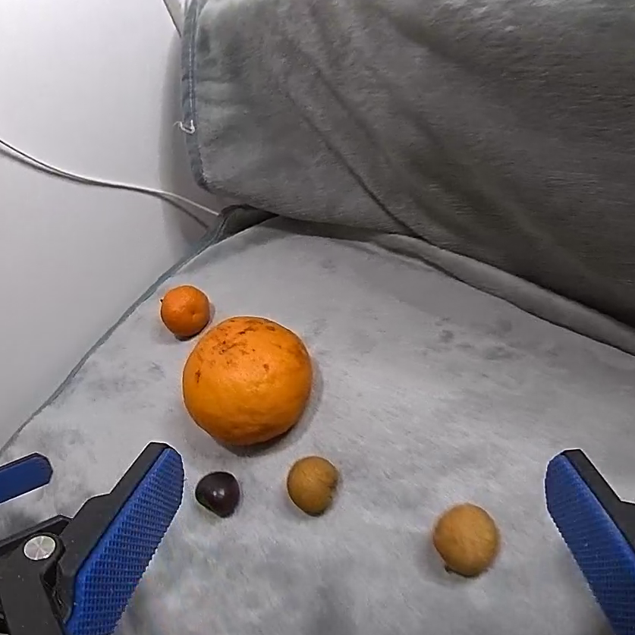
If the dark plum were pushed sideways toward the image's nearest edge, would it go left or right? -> left
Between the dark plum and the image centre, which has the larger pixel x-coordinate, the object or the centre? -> the centre
